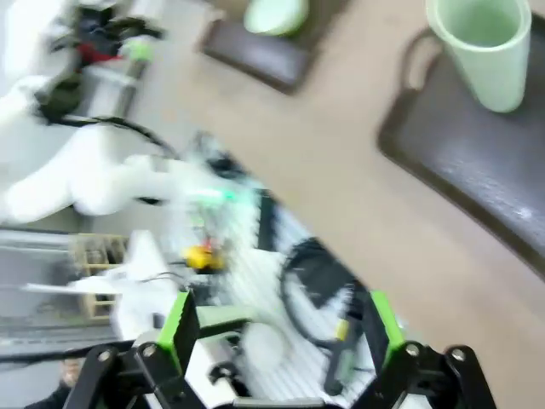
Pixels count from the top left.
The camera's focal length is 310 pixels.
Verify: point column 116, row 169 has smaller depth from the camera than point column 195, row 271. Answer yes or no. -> Yes.
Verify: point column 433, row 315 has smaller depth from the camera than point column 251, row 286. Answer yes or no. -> Yes.
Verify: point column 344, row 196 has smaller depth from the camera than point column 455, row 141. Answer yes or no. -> No.
